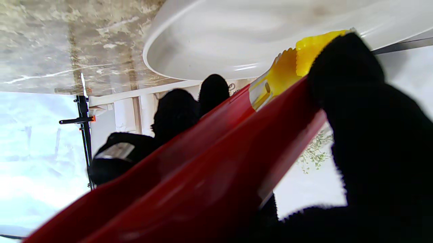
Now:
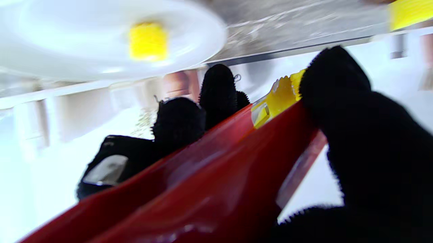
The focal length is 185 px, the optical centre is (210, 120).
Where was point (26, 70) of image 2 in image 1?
[166, 69]
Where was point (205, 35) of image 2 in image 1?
[388, 17]
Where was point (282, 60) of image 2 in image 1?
[414, 49]
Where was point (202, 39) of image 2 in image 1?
[377, 23]
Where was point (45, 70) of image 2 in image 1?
[178, 69]
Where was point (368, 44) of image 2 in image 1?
out of view
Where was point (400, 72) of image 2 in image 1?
out of view
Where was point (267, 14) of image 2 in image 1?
out of view
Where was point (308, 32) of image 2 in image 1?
out of view
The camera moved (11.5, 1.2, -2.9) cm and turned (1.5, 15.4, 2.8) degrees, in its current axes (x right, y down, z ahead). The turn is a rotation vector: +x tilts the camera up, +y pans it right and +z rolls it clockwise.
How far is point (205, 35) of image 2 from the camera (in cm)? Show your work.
Same point in image 1: (388, 17)
Lens distortion: small
Corrected for the turn = (388, 17) rotated by (-1.5, -15.4, -2.8) degrees = (305, 35)
Shift in x = 305 - 205 = 100 px
Pixels from centre = 305 - 210 = 95 px
Depth = (focal length * move right - pixels from centre * move ahead) / shift = (185 * 11.5 - 95 * (-2.9)) / 100 = (2127.5 - (-275.5)) / 100 = 2403 / 100 = 24.0 cm
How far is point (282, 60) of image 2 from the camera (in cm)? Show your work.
Same point in image 1: (414, 49)
Lens distortion: too large to triangulate
Estimated depth ~ 55.9 cm
